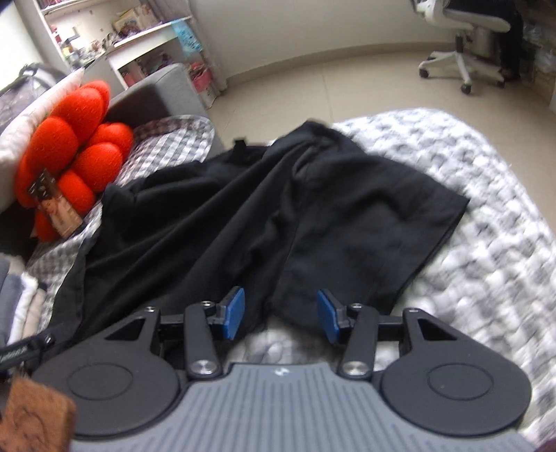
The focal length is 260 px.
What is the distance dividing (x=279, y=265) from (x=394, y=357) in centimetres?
11.3

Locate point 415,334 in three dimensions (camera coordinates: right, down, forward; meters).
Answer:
(0.042, 0.032, 0.067)

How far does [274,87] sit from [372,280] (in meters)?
1.752

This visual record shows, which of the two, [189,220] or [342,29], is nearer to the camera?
[189,220]

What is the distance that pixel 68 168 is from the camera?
1.453 feet

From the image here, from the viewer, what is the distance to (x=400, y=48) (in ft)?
4.895

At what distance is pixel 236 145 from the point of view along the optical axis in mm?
310

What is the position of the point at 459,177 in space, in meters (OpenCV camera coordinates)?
(0.178, -0.052, 0.207)

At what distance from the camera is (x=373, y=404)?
0.042 meters

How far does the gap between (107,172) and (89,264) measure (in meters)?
0.281

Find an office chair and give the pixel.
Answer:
(464, 20)

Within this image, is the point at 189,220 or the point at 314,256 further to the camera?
the point at 189,220

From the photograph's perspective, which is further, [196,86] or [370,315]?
[196,86]

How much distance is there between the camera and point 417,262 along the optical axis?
0.163 meters

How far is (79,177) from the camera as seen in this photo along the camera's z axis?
1.421 feet

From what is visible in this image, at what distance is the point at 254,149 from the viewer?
1.002 feet

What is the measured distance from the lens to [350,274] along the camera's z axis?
7.14 inches

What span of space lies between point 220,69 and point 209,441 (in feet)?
7.207
